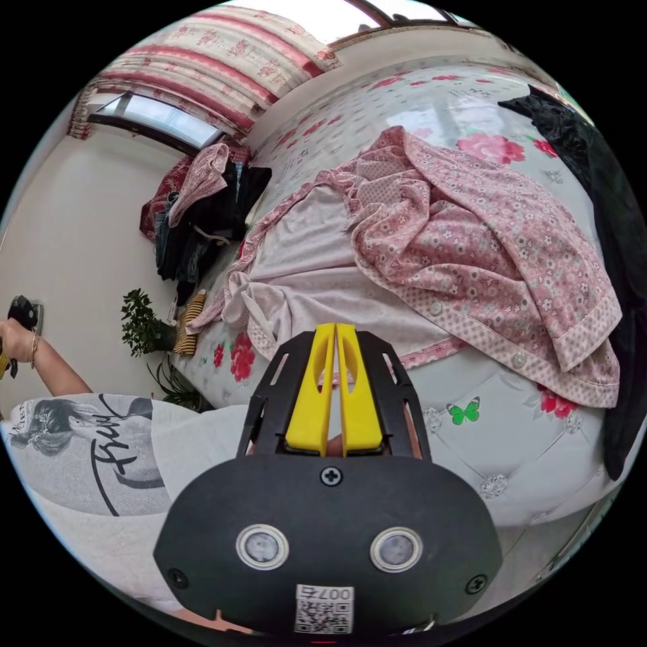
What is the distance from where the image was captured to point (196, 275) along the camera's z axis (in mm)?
813

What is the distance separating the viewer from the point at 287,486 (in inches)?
1.64

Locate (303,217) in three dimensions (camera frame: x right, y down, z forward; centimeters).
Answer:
(-4.1, -24.6, 37.5)

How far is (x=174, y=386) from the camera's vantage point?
3.589 feet

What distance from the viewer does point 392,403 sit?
2.71 inches

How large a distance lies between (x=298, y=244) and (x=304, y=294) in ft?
0.425

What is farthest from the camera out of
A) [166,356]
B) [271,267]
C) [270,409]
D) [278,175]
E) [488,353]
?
[166,356]

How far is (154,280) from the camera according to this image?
3.642 feet

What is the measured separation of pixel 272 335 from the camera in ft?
1.001

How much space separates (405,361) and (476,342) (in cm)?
7.6

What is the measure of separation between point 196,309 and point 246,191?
1.680 ft

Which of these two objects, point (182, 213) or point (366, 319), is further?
point (182, 213)

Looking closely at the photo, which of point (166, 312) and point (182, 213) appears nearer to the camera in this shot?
point (182, 213)

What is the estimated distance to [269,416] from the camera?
66mm

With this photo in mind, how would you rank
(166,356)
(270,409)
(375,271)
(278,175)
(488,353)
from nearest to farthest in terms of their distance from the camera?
(270,409) < (488,353) < (375,271) < (278,175) < (166,356)

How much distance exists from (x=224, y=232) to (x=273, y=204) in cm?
21.5

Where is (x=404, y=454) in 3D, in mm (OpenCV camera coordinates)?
(27, 42, 52)

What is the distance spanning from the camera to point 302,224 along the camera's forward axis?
1.215ft

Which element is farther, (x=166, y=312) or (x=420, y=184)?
(x=166, y=312)

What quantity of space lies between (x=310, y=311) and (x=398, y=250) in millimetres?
151

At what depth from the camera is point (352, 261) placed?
0.819 ft

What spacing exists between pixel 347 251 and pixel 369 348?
0.208 m

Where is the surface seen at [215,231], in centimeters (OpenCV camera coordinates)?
(-40.3, -36.7, 59.2)
